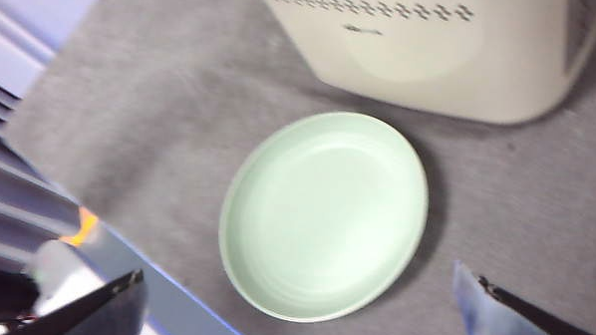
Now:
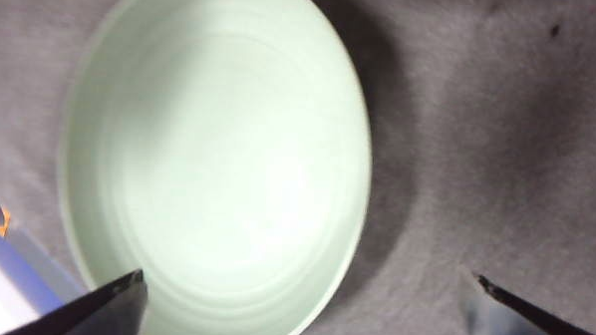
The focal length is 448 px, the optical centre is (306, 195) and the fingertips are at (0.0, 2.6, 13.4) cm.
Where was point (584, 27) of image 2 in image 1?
[524, 145]
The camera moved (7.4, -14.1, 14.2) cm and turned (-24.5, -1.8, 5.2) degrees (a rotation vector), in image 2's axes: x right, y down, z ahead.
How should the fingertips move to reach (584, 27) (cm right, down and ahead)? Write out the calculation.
Match in image 1: (524, 145)
Lens distortion: small
Without the rotation = (524, 145) rotated by (24.5, 1.8, -5.2) degrees = (565, -102)
Disparity in y = -102 − 27 = -129 px
Pixels from centre = -102 − 195 = -297 px
Depth = (focal length × move down − pixels from centre × move ahead) ÷ disparity = (448 × (-14.1) − (-297) × 14.2) ÷ (-129) = (-6316.8 − (-4217.4)) ÷ (-129) = -2099.4 ÷ (-129) = 16.3 cm
Right of the camera = (x − centre x) × depth ÷ focal length = (584 − 306) × 16.3 ÷ 448 = 10.1 cm
Down from the camera = (y − centre y) × depth ÷ focal length = (27 − 195) × 16.3 ÷ 448 = -6.1 cm
Offset = (right, down, depth) − fingertips = (10.1, -6.1, 16.3) − (0.0, 2.6, 13.4) = (10.1, -8.7, 2.9) cm
Is that point where the fingertips would close? no
